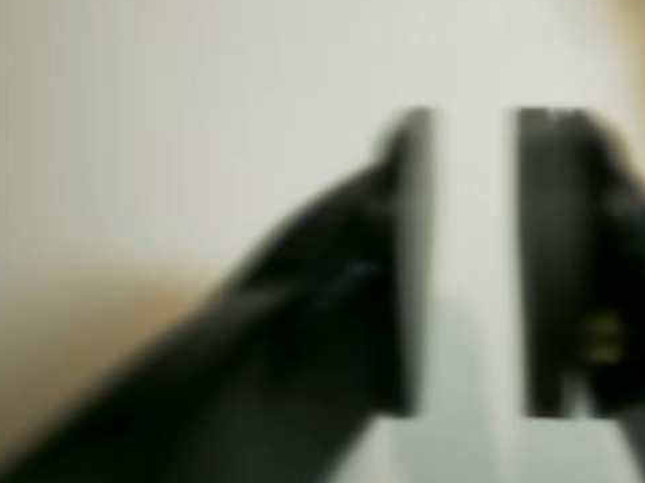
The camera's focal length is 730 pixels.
### How far does the camera sit from pixel (585, 42)?
180 mm

### How far does the camera sit from pixel (149, 77)?
218 mm

### How far does the camera sit from pixel (567, 435)?
171 mm

### How far does the camera sit from pixel (210, 57)?
213 mm

### How far does the camera sit from pixel (35, 244)?
221 mm

### How far does the camera sit from pixel (11, 160)?
227 mm

### Is pixel (164, 269) nearer than 100 mm to the camera or not? True or false?
false

### distance from pixel (585, 42) to pixel (567, 435)?
100 mm

